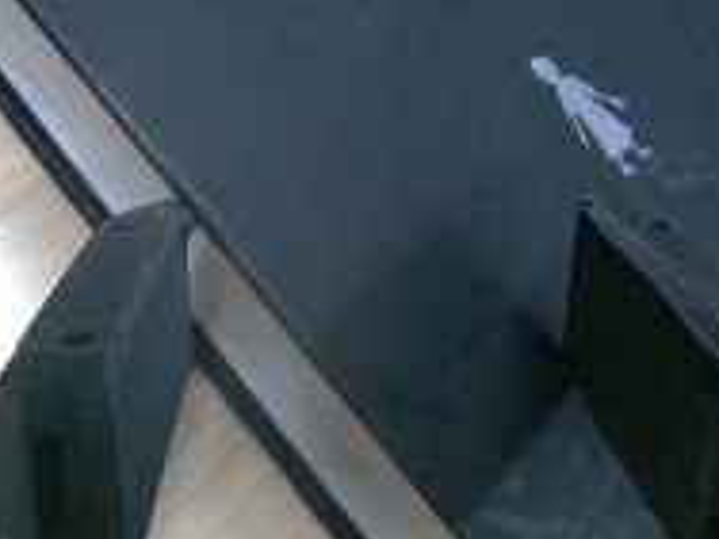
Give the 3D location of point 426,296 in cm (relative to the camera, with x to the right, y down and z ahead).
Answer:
(0.8, 0.3, 10.2)

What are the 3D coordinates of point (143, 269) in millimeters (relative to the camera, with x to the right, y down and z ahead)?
(-21, 0, 80)

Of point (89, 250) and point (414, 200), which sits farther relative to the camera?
point (414, 200)

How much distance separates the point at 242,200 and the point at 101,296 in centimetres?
2.5

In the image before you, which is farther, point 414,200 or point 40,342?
point 414,200

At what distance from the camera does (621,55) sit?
5.85 inches

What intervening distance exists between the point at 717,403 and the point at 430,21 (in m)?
0.077

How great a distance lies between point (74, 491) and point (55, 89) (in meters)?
0.065

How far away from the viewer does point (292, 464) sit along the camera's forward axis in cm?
12.1

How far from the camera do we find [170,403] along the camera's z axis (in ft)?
0.284

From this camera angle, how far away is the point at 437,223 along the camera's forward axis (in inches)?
4.26

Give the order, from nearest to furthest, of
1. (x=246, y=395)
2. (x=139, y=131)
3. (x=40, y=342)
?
(x=40, y=342) → (x=139, y=131) → (x=246, y=395)

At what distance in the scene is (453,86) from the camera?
12.3 cm

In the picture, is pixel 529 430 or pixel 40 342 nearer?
pixel 40 342

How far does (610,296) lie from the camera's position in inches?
3.57

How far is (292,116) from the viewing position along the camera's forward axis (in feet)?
0.340

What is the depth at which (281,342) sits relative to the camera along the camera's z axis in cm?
10.2

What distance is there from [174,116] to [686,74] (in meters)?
0.104

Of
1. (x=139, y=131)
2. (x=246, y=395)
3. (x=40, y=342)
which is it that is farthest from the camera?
(x=246, y=395)

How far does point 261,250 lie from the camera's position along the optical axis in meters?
0.095

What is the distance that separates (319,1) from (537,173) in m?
0.040

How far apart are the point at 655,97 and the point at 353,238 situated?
0.249ft

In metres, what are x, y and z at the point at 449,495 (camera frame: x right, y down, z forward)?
(0.010, 0.025, 0.095)
